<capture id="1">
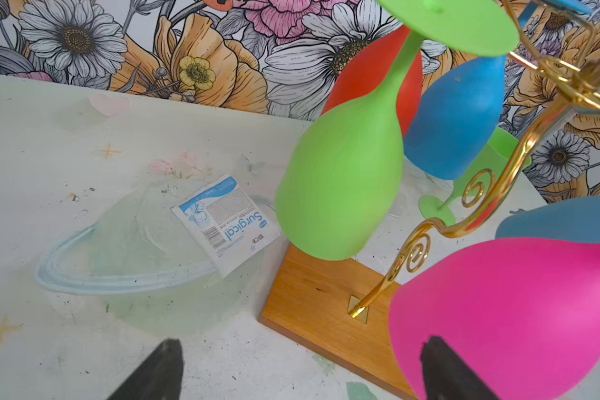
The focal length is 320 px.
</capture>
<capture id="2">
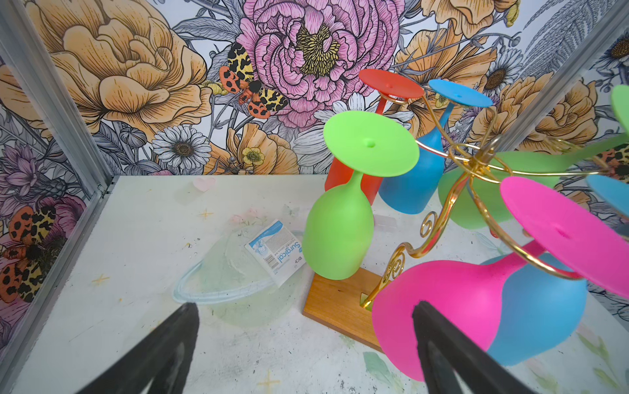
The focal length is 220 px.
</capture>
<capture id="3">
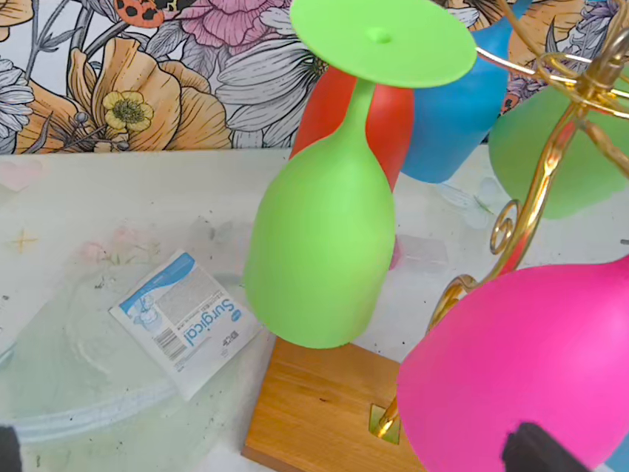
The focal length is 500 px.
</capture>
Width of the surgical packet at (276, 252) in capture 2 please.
9.2 centimetres
